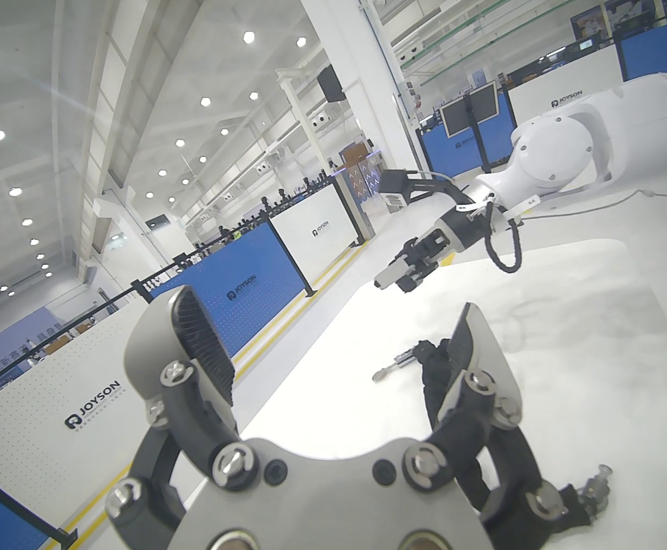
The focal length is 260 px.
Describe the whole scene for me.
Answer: A two-fingered gripper looks out over a white table in a large, bright industrial hall. Another white robot arm with its own gripper reaches in from the right, and a black item with metallic ends lies on the table. Blue and white barrier panels stand behind, under a high ceiling with many lights.
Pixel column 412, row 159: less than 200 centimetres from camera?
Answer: no
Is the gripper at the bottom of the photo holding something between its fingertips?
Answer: No, nothing is between them.
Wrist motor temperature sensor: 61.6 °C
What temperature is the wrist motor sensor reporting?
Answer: 61.6 °C
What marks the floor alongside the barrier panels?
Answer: Yellow stripes
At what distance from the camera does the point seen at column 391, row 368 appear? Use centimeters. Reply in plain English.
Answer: In camera coordinates, the point seen at column 391, row 368 has a depth of 42 centimetres.
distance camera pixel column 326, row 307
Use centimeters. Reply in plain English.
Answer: The z-distance from the camera to pixel column 326, row 307 is 249 centimetres.
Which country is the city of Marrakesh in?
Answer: Marrakesh is in Morocco.
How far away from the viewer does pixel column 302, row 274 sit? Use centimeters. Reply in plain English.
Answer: The range from the camera to pixel column 302, row 274 is 316 centimetres.
